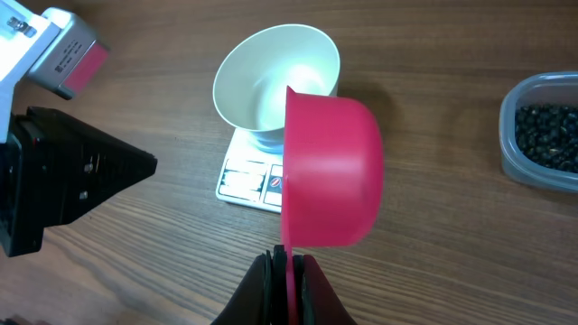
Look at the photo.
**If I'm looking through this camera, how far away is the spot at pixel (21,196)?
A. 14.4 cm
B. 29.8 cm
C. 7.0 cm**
A

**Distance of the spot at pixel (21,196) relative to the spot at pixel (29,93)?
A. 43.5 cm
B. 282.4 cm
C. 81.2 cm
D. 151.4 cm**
C

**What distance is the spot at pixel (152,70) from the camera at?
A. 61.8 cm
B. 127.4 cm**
A

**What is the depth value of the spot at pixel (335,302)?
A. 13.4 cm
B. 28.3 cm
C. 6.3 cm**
C

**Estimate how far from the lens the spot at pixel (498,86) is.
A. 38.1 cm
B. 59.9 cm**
A

